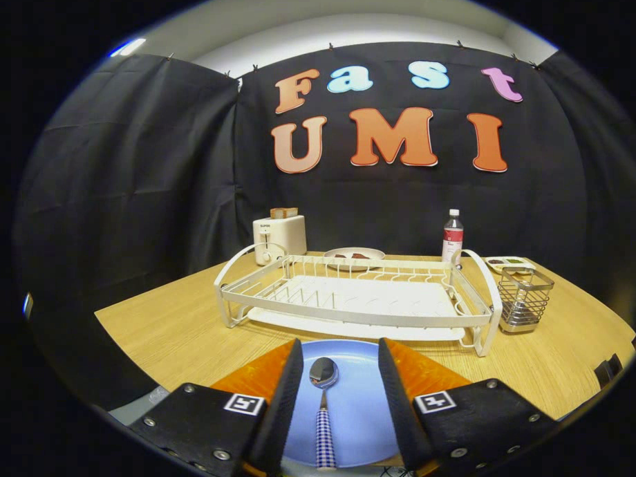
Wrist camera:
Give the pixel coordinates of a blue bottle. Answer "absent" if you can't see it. absent
Please determine how far apart pixel (321, 352) and the white dish rack at (360, 299) are. Roughly is fine. Write numbers in words. Answer "absent" if you can't see it. Nineteen centimetres
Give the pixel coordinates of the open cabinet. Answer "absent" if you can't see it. absent
Give the pixel coordinates of a white toaster. Answer "absent" if you can't see it. (280, 237)
Where in the image can you see the spoon? Answer "absent" if you can't see it. (324, 406)
